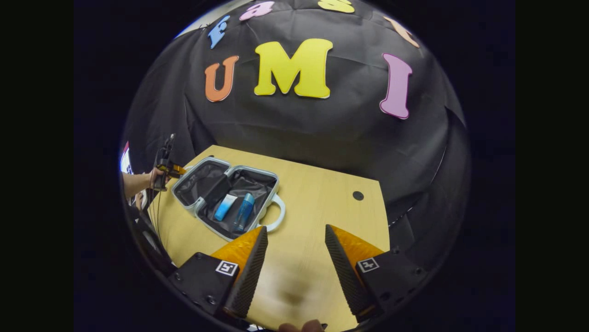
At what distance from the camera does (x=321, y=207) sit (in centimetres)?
56.7

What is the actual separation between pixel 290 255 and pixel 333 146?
56.7cm

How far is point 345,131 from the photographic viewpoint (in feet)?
2.055

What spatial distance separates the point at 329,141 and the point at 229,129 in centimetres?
53.4

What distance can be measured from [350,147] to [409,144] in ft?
0.998

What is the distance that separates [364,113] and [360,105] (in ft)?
0.143

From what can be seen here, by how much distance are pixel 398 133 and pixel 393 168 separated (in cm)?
20.8

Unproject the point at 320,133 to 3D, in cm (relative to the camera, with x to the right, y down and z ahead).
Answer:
(13.5, -24.8, 67.2)

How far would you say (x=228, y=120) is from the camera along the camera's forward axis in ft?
2.311

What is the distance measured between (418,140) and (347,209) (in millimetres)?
518

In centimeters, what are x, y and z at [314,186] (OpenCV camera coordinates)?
(10.0, 3.1, 65.5)

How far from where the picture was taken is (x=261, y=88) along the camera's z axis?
57.6 cm

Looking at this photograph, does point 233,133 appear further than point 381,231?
Yes

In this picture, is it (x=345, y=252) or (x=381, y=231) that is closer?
(x=345, y=252)

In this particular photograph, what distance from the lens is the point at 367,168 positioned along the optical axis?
710mm

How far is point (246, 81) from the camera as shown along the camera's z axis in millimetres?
554

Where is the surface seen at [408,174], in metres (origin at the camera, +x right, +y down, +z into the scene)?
(0.628, -0.031, 0.643)

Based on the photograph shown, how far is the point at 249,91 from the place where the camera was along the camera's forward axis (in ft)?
1.949

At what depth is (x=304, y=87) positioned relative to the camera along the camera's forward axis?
54.2 cm

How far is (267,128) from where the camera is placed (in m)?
0.724

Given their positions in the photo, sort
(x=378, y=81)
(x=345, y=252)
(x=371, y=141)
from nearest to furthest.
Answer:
(x=345, y=252), (x=378, y=81), (x=371, y=141)

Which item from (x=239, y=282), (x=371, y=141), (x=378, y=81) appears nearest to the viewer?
(x=239, y=282)

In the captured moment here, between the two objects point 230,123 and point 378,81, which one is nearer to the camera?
point 378,81
